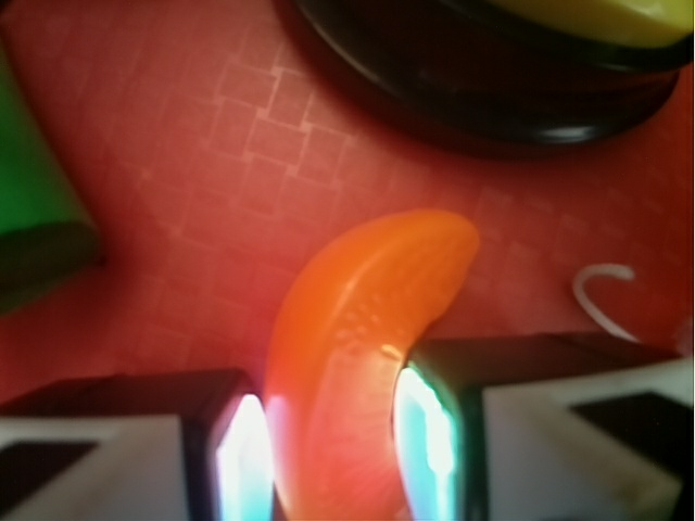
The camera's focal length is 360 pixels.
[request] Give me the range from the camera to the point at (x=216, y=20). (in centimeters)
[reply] Approximately 6.3cm
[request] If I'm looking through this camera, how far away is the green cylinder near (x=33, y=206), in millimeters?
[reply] Approximately 43mm
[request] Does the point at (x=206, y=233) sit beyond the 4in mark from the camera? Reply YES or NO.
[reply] NO
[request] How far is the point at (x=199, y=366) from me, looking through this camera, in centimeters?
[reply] Approximately 6.2cm
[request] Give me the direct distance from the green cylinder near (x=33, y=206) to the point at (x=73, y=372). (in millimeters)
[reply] Approximately 33mm
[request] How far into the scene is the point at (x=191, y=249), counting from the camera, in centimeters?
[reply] Approximately 6.2cm
